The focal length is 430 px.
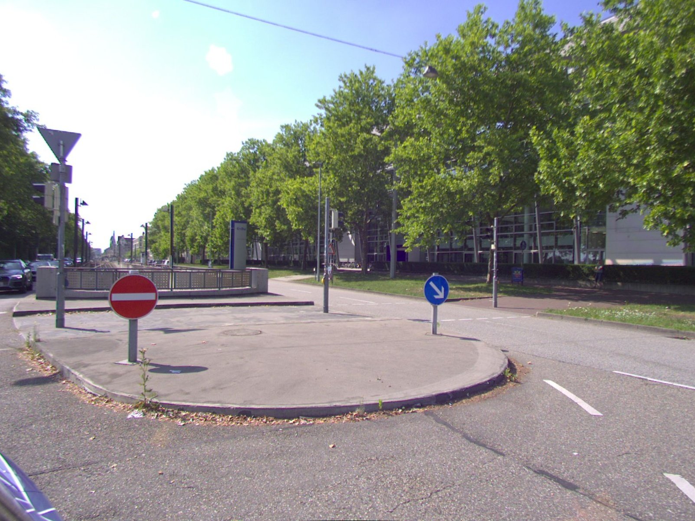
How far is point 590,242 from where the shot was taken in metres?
41.8

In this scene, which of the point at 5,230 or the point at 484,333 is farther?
the point at 5,230

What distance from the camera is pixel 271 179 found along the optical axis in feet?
157

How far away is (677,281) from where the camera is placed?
79.0 feet

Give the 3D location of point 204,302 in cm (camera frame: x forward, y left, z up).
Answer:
(1477, 484, -140)

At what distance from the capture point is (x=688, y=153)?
47.4 ft

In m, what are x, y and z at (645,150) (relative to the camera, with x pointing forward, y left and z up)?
(15.67, -10.91, 3.92)

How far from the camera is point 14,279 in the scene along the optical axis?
20.2 m

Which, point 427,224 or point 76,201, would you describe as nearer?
point 427,224

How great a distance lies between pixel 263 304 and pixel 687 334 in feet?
40.5

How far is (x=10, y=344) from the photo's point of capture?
7946mm

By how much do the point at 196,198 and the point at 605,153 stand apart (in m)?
65.4

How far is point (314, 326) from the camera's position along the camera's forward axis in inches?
372

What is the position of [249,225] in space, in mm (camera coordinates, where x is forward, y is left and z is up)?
(56372, 12716, 4464)

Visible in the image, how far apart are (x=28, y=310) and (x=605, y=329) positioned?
1600 centimetres

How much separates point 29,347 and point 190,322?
145 inches

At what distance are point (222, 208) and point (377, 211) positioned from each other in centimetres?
3133

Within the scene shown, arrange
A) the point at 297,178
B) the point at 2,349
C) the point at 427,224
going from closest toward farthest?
1. the point at 2,349
2. the point at 427,224
3. the point at 297,178

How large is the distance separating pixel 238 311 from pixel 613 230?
36650mm

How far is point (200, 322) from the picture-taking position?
10.7 metres

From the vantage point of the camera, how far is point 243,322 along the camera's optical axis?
35.0 ft

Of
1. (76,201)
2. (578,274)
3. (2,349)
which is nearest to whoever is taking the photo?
(2,349)
